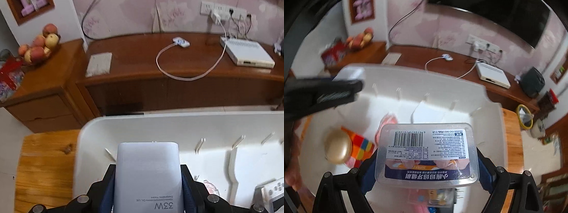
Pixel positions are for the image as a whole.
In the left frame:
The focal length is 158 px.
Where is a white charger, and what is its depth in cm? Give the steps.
Position in the image: (147, 183)
Edge pixels: (114, 182), (182, 182)
Apparent span = 182 - 114 = 68 px
Physical span ≈ 4.3 cm
Depth = focal length × physical span / apparent span = 158 × 4.3 / 68 = 10.0 cm
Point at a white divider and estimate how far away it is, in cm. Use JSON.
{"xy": [233, 169], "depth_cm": 17.1}
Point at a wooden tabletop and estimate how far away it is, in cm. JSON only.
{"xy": [44, 162], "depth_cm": 20.9}
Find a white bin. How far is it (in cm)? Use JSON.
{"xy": [95, 126], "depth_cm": 13.7}
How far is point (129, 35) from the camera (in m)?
0.870
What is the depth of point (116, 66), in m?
0.724
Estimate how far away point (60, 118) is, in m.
0.748
